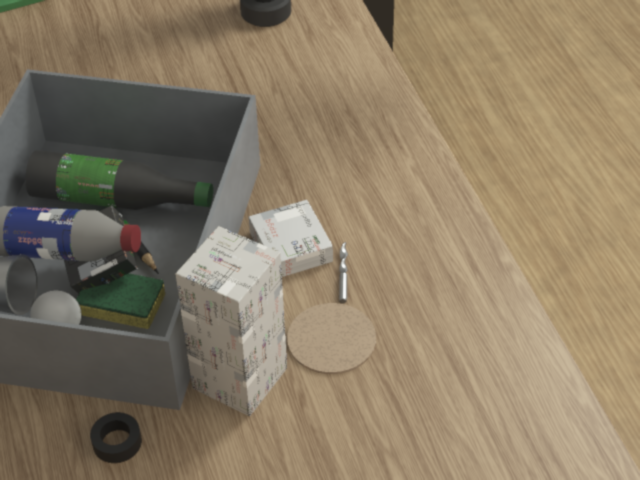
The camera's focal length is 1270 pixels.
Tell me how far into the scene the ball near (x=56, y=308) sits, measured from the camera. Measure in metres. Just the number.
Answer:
1.44
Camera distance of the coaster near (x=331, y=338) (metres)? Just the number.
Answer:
1.47
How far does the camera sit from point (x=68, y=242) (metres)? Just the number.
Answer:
1.41
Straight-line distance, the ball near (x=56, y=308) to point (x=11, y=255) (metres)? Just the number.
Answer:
0.08
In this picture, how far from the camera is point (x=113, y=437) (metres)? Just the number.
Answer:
1.38
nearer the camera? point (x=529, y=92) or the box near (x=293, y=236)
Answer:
box near (x=293, y=236)
